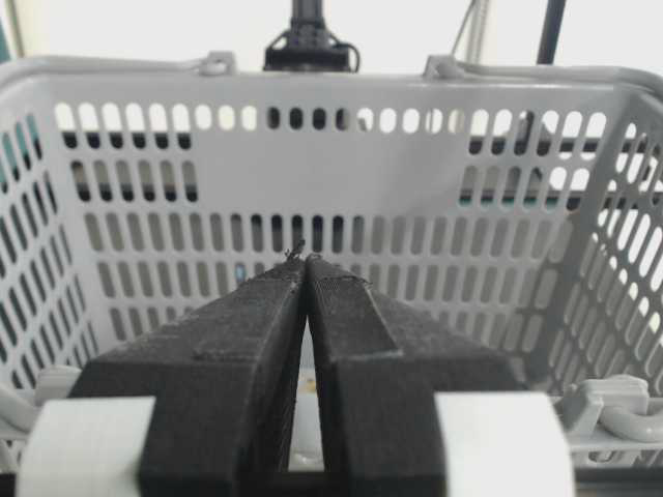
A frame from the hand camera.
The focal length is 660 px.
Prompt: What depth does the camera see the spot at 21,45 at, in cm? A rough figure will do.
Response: Approx. 103 cm

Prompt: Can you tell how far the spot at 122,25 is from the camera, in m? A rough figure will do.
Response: Approx. 1.00 m

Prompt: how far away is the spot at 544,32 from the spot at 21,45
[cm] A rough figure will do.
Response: Approx. 80 cm

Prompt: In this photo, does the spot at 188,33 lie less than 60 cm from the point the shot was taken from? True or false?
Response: False

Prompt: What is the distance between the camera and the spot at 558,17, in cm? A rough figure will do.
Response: Approx. 97 cm

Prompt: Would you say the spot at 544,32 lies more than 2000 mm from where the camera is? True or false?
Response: False

